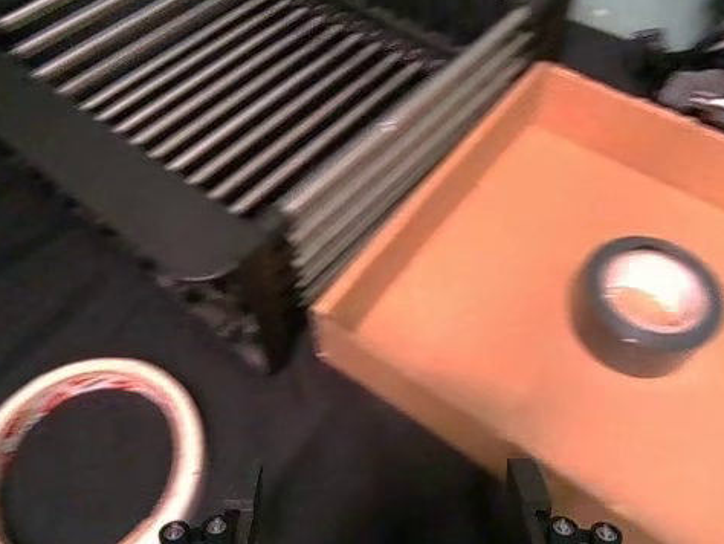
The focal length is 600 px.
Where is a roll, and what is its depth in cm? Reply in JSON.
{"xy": [646, 301], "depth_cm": 28.4}
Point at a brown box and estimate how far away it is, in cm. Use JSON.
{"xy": [715, 459], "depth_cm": 24.2}
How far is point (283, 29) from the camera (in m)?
0.398
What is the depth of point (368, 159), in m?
0.239
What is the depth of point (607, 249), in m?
0.270
